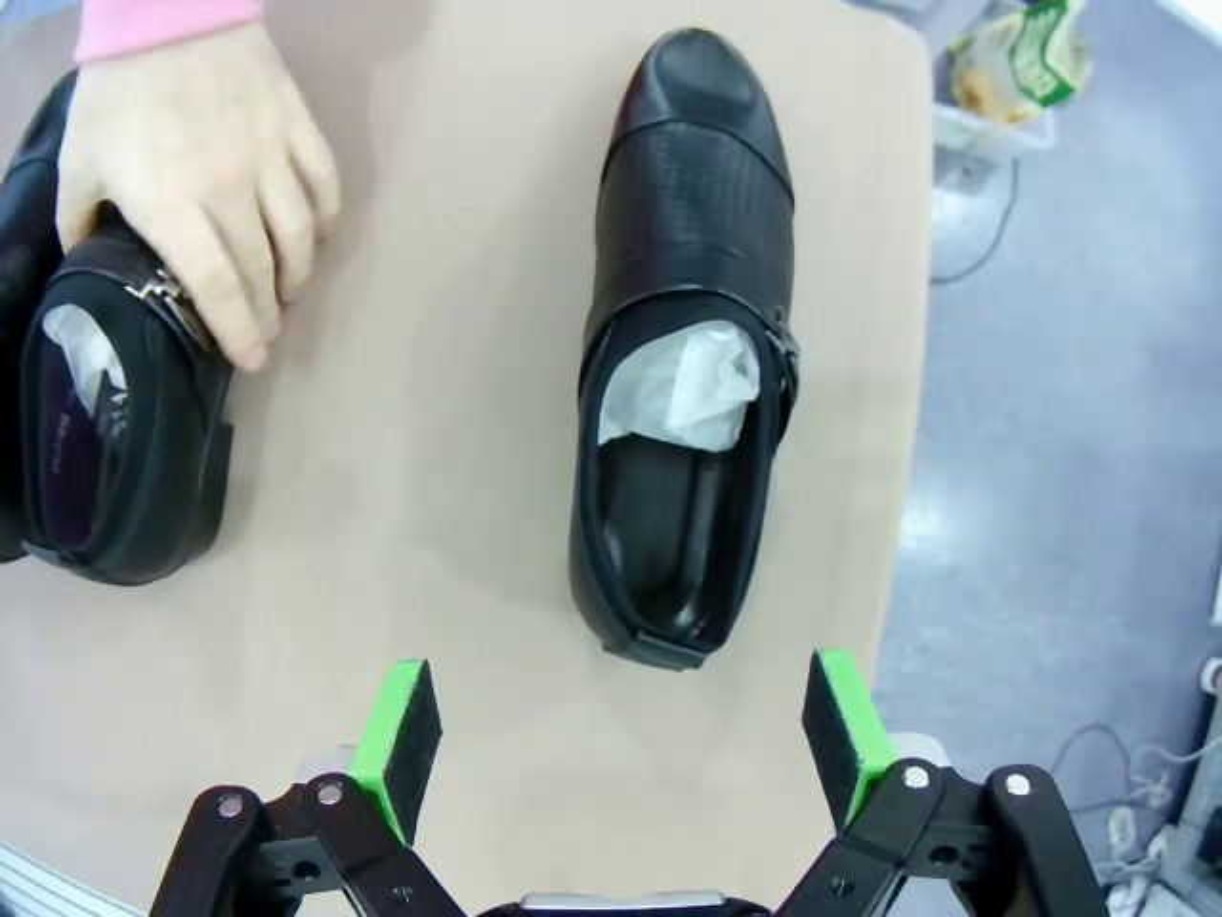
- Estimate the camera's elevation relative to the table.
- 30.6 cm
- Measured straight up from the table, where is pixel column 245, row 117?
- 7.4 cm
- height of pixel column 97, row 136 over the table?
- 10.4 cm
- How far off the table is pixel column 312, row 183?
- 3.8 cm
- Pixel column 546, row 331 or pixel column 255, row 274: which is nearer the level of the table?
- pixel column 546, row 331
